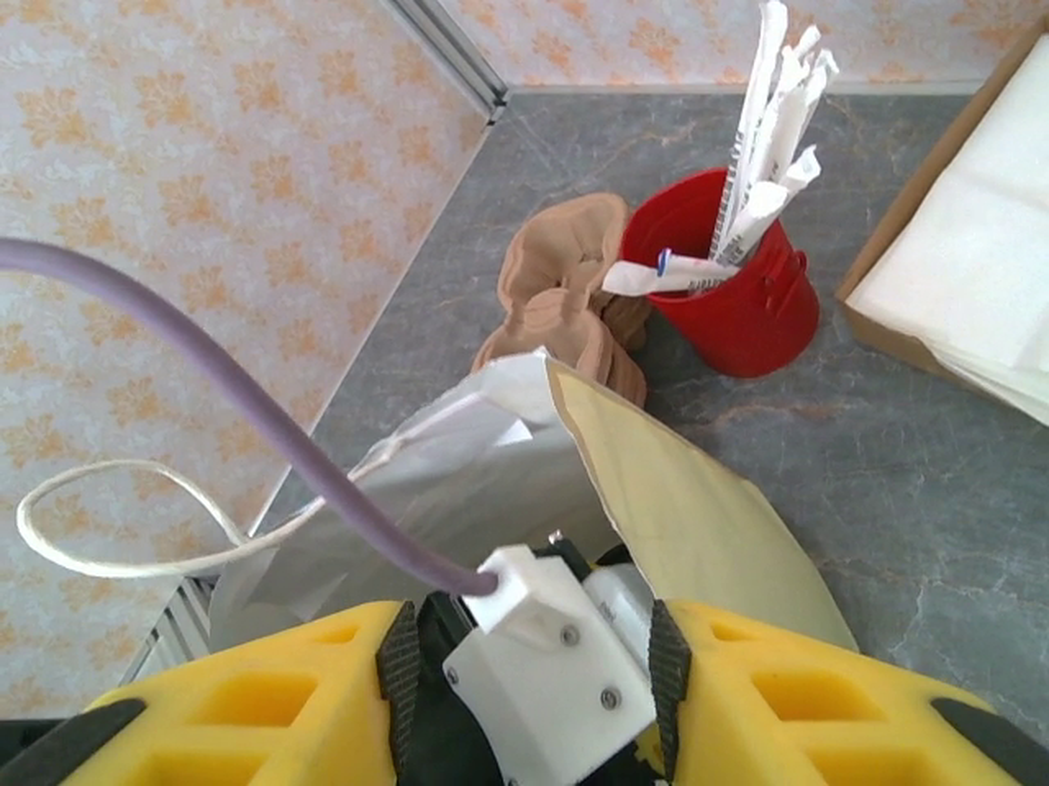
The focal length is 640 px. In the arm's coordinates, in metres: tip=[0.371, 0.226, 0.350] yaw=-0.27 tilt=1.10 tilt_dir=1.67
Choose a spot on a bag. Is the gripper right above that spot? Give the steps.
Bag: pixel (526, 454)
Going straight down, the gripper lands at: (900, 719)
Offset right in the picture: about -0.077 m
Offset up in the picture: about 0.087 m
Picture right, in the arm's axes = (cos(yaw), sin(yaw)) = (cos(-0.27), sin(-0.27)) = (0.964, -0.267)
Picture up, in the arm's axes = (-sin(yaw), cos(yaw)) = (0.267, 0.964)
Move = offset right * picture right + offset up * picture up = -0.077 * (0.964, -0.267) + 0.087 * (0.267, 0.964) = (-0.051, 0.104) m
Goal = tip + move = (0.371, 0.226) + (-0.051, 0.104) = (0.320, 0.330) m
Distance to move = sqrt((-0.051)^2 + 0.104^2) = 0.116 m
Lined up (within 0.02 m)? 0.116 >= 0.02, so no
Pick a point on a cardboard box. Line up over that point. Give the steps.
Cardboard box: pixel (872, 334)
Going straight down, the gripper lands at: (900, 719)
Offset right in the picture: about 0.044 m, after correcting for the viewing angle (in raw pixels, the point is left of the landing spot)
Offset up in the picture: about 0.206 m
Picture right, in the arm's axes = (cos(yaw), sin(yaw)) = (cos(-0.27), sin(-0.27)) = (0.964, -0.267)
Picture up, in the arm's axes = (-sin(yaw), cos(yaw)) = (0.267, 0.964)
Move = offset right * picture right + offset up * picture up = 0.044 * (0.964, -0.267) + 0.206 * (0.267, 0.964) = (0.097, 0.187) m
Goal = tip + move = (0.371, 0.226) + (0.097, 0.187) = (0.468, 0.413) m
Distance to move = sqrt(0.097^2 + 0.187^2) = 0.211 m
Lined up to begin with (within 0.02 m)? 0.211 >= 0.02, so no
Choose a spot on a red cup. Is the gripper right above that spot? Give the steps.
Red cup: pixel (748, 326)
Going straight down, the gripper lands at: (900, 719)
Offset right in the picture: about -0.019 m
Offset up in the picture: about 0.215 m
Picture right, in the arm's axes = (cos(yaw), sin(yaw)) = (cos(-0.27), sin(-0.27)) = (0.964, -0.267)
Picture up, in the arm's axes = (-sin(yaw), cos(yaw)) = (0.267, 0.964)
Move = offset right * picture right + offset up * picture up = -0.019 * (0.964, -0.267) + 0.215 * (0.267, 0.964) = (0.039, 0.212) m
Goal = tip + move = (0.371, 0.226) + (0.039, 0.212) = (0.410, 0.438) m
Distance to move = sqrt(0.039^2 + 0.212^2) = 0.216 m
Lined up (within 0.02 m)? 0.216 >= 0.02, so no
